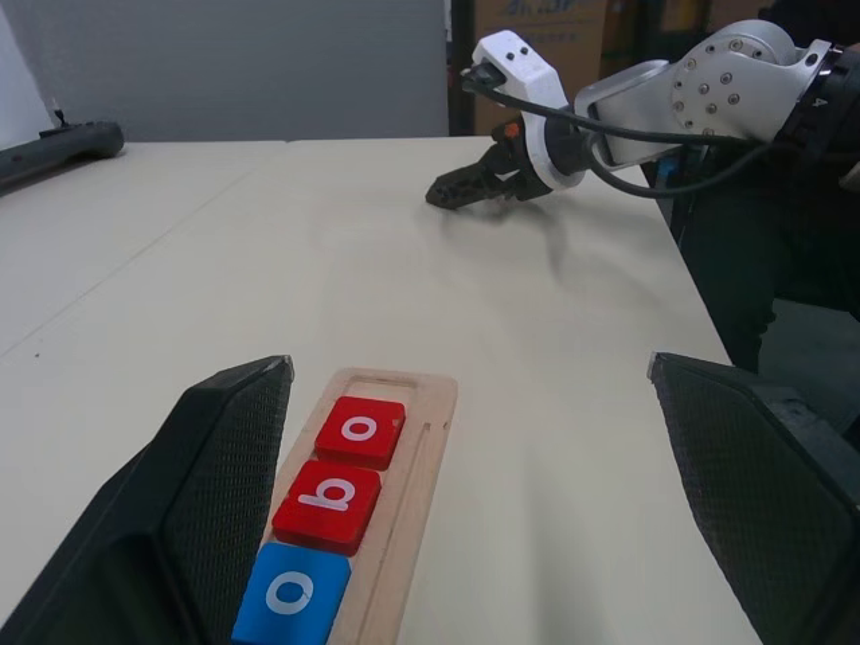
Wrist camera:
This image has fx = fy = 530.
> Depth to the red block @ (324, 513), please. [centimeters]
~18.1 cm.
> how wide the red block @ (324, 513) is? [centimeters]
~3.2 cm.
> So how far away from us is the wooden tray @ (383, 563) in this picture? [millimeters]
~171 mm.
